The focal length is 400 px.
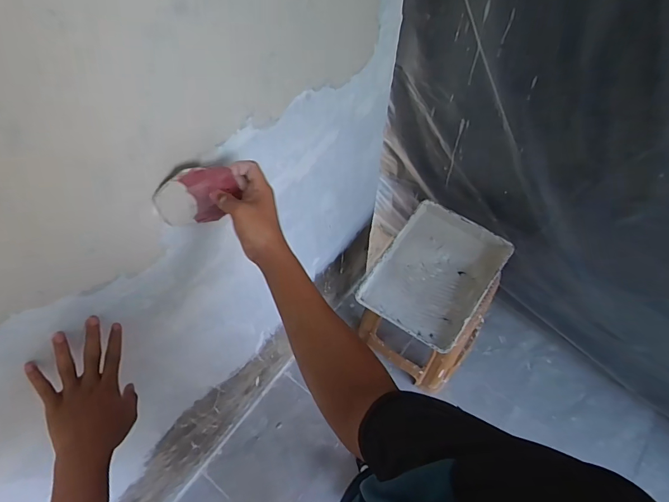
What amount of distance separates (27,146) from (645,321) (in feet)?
4.266

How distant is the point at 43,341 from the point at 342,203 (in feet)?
2.135

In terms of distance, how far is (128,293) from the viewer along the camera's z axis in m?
0.533

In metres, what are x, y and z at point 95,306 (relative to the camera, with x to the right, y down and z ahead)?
(-0.297, 0.070, 0.497)

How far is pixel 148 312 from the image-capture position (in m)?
0.581

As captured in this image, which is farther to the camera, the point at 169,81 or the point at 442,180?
the point at 442,180

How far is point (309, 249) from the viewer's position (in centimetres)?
94.8

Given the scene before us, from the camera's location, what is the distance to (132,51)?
36.3 centimetres

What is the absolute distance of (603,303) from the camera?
107.9 cm

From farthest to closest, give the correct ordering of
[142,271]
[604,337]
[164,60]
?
[604,337] → [142,271] → [164,60]

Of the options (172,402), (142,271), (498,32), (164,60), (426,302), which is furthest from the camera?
(426,302)

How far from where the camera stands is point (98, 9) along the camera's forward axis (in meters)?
0.324

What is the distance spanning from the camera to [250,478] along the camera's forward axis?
1229mm

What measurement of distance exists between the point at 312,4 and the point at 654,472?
1551mm

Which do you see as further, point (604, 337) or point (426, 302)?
point (604, 337)

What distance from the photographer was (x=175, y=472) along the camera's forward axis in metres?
1.056

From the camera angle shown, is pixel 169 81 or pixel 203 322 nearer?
pixel 169 81

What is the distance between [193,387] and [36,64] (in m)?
0.728

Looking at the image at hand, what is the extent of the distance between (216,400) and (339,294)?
0.557 metres

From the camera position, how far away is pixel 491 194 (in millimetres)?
1022

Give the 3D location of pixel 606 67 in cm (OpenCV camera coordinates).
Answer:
(44.3, -29.8, 65.1)

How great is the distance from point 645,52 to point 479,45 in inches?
9.91

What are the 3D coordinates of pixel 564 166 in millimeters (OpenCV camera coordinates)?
(450, -164, 779)
